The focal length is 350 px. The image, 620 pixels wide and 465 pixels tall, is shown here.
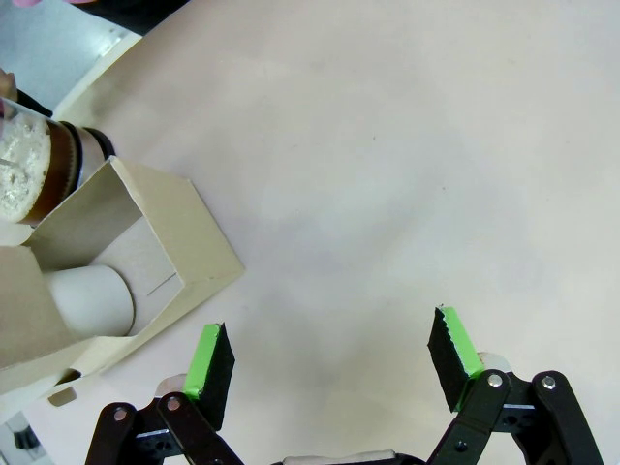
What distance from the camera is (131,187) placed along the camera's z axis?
166 mm

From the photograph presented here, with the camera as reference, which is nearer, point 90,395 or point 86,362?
point 86,362

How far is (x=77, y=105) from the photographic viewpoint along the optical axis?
0.28 metres

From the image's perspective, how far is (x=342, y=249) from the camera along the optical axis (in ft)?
0.78

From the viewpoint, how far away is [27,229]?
28.5cm

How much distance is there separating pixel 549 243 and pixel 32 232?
1.160ft

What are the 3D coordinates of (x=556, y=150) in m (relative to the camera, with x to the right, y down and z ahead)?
(0.189, -0.067, 0.217)

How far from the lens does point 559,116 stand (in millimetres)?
217

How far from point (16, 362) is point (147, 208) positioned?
104mm

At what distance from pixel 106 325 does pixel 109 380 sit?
77mm

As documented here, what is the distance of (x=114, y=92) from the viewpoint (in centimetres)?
27.6

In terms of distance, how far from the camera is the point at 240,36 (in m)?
0.26

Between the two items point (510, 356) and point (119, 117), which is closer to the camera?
point (510, 356)

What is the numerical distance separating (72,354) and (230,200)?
0.15 metres

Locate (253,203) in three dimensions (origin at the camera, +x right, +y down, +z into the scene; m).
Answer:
(-0.040, -0.024, 0.248)

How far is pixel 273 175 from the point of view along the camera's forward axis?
247 millimetres

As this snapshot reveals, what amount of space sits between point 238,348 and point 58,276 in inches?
5.56

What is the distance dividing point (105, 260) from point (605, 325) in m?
0.42

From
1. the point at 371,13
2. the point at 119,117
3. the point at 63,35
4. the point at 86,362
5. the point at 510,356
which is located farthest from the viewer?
the point at 63,35

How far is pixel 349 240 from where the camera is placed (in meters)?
0.24

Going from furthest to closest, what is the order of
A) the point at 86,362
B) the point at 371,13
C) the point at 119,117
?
the point at 119,117, the point at 371,13, the point at 86,362

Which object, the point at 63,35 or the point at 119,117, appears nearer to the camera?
the point at 119,117

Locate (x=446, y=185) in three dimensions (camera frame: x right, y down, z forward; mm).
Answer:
(94, -36, 229)
